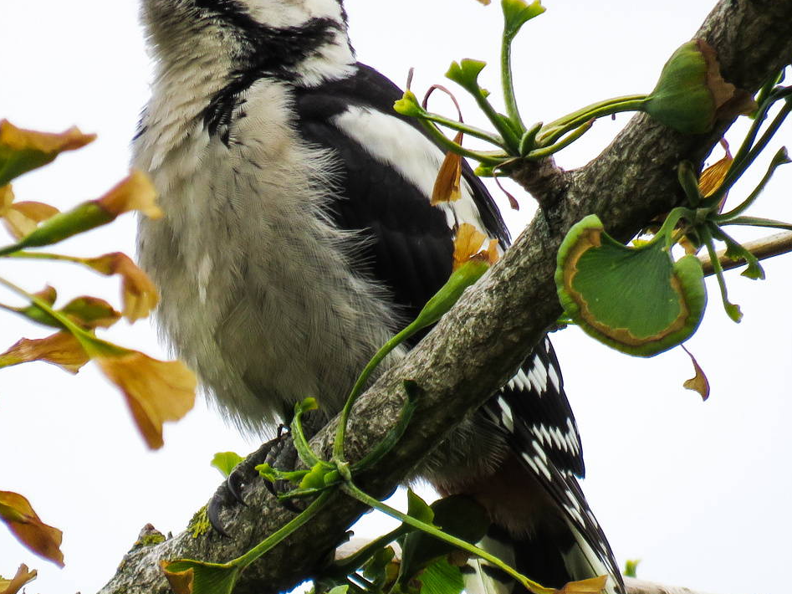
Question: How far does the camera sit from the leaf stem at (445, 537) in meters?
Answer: Approx. 0.346m.

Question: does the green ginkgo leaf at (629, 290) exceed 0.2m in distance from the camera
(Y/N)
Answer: Y.

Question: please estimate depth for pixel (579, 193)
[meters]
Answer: Approx. 0.361m.

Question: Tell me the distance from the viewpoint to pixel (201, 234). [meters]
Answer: Approx. 0.507m.

